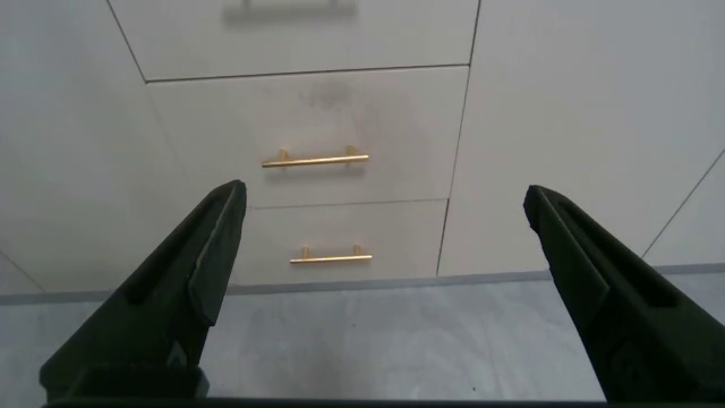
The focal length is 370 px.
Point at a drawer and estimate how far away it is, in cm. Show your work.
Location: (389, 112)
Edges: (174, 145), (458, 132)
Size in pixels = sqrt((458 - 174)**2 + (145 - 132)**2) = 284 px
Real size ~ 41.4 cm
Distance from the camera = focal length * real size / size in pixels = 370 * 41.4 / 284 = 53.9 cm
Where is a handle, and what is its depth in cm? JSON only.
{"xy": [358, 256], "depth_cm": 72.0}
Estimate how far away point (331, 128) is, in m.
0.53
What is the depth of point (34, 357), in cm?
74.5
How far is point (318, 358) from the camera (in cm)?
72.1
